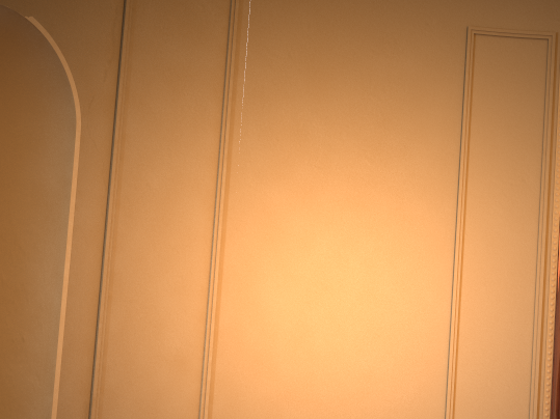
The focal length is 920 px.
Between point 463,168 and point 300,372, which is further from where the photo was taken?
point 463,168

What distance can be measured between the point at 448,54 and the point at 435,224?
1104 mm

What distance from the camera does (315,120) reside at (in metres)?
5.73

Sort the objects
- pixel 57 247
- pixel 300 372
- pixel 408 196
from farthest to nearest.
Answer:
pixel 408 196 > pixel 300 372 > pixel 57 247

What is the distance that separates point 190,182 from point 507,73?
221 cm

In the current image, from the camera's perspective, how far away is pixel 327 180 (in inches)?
224

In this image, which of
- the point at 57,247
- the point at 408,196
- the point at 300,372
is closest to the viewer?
the point at 57,247

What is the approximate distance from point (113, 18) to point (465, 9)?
2.30 metres

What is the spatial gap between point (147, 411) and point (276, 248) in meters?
1.24

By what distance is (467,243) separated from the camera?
19.0 ft

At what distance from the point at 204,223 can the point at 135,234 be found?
437 millimetres

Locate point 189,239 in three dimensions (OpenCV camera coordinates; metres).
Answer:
(-0.51, 0.17, 5.26)

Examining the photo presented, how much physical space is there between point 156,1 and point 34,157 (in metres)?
1.12

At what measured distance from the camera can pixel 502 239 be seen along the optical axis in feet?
19.0

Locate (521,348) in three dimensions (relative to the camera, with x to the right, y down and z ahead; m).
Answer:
(1.51, 0.87, 5.66)

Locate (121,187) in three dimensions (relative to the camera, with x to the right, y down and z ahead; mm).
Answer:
(-851, -114, 5040)

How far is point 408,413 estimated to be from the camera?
5567 mm

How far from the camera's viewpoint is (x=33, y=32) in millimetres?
4813

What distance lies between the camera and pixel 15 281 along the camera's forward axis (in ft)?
15.9

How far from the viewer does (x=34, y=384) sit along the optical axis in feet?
15.5

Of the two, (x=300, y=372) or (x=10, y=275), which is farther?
(x=300, y=372)

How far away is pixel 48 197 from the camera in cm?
490
